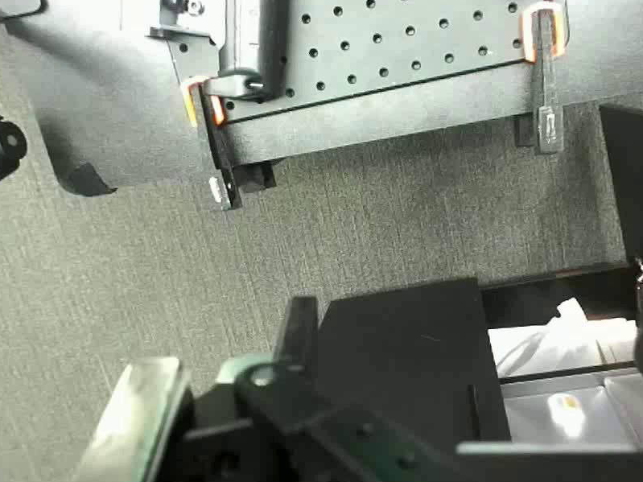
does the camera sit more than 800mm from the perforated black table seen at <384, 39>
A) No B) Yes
A
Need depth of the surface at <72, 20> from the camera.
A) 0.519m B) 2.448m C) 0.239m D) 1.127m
A
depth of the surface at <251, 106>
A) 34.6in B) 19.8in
B
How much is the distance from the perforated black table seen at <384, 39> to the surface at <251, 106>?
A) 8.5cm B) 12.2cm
B
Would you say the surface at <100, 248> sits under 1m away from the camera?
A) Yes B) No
B
